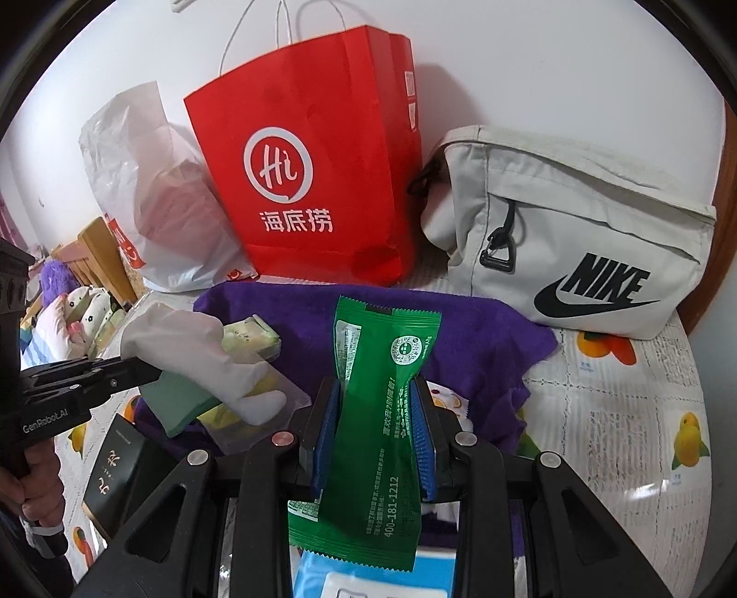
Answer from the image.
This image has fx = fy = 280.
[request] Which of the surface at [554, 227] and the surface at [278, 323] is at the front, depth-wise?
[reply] the surface at [554, 227]
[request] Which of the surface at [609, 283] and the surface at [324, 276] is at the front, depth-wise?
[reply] the surface at [609, 283]
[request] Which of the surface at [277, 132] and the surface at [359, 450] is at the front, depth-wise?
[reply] the surface at [359, 450]
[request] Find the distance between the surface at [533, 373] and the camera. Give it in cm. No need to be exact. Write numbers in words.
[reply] twenty-three centimetres
